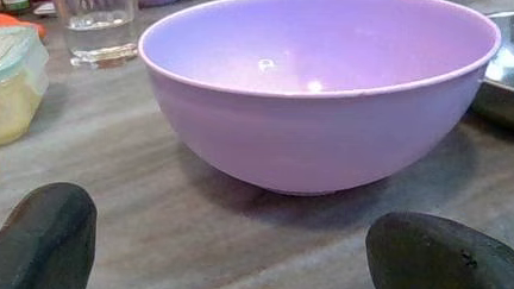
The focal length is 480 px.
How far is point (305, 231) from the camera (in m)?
0.194
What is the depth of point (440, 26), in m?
0.215
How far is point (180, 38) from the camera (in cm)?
23.3
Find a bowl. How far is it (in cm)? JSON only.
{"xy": [332, 79], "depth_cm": 25.6}
